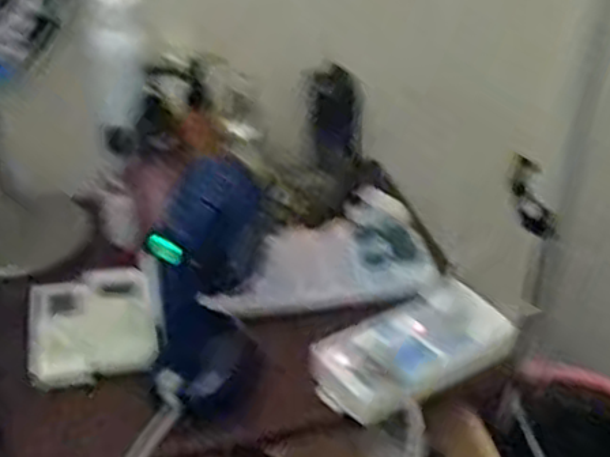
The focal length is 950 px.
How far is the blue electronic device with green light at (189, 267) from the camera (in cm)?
79.1
